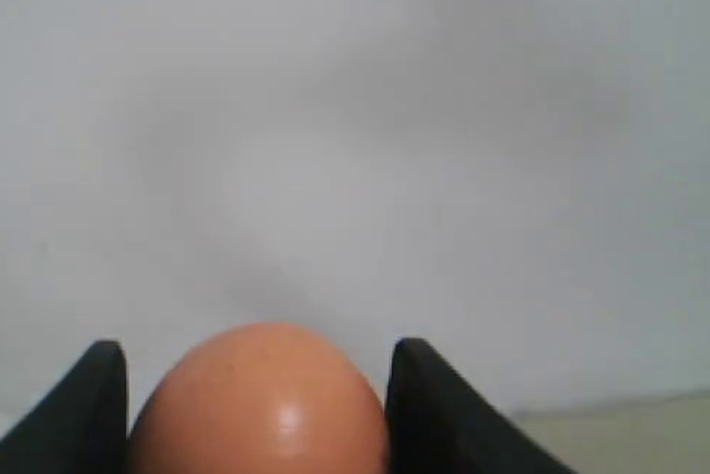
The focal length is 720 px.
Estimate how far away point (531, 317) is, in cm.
44.0
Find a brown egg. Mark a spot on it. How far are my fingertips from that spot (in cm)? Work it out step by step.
Where the fingertips would meet: at (260, 392), depth ≈ 12.0 cm
Brown egg: at (257, 460), depth ≈ 8.6 cm
Ahead = object depth − fingertip depth = 8.6 − 12.0 = -3.4 cm
Right of the fingertips ≈ 0.0 cm
Down from the fingertips ≈ -0.1 cm
Distance = √(ahead² + right² + down²) = √((-3.4)² + 0.0² + (-0.1)²) = 3.4 cm
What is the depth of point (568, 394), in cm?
48.1
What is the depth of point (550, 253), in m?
0.393
